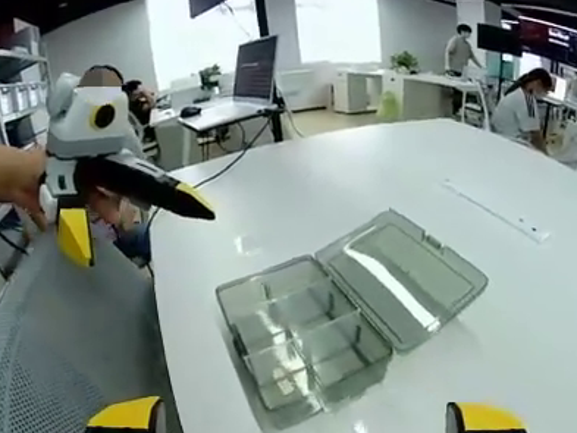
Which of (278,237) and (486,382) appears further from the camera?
(278,237)

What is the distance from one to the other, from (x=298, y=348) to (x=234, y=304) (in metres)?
0.11

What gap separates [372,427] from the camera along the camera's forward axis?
20.9cm

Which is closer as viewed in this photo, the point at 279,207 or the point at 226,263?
the point at 226,263

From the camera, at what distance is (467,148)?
83.0cm

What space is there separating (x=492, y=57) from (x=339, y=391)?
441.7cm

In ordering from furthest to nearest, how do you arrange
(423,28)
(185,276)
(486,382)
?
1. (423,28)
2. (185,276)
3. (486,382)

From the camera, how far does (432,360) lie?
0.26 metres

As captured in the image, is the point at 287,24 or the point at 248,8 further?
the point at 287,24

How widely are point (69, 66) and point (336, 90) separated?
4.00 m

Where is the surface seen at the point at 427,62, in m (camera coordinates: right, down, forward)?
(2.451, -2.899, 4.720)

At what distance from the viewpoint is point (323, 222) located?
0.51 m

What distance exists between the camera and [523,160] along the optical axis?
759mm

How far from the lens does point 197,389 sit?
26.1 centimetres

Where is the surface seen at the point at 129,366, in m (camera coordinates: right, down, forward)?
(-0.178, 0.157, 0.279)

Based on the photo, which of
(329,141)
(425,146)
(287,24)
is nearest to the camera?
(425,146)

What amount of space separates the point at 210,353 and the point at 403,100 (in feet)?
13.18

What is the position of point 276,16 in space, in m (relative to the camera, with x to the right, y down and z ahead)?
(-0.189, -3.016, 3.931)

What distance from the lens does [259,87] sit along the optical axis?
0.99 m

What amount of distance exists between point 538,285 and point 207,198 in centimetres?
63.0

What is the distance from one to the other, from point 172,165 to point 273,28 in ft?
9.39

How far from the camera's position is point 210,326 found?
33.5cm

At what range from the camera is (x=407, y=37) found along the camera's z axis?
446.4cm
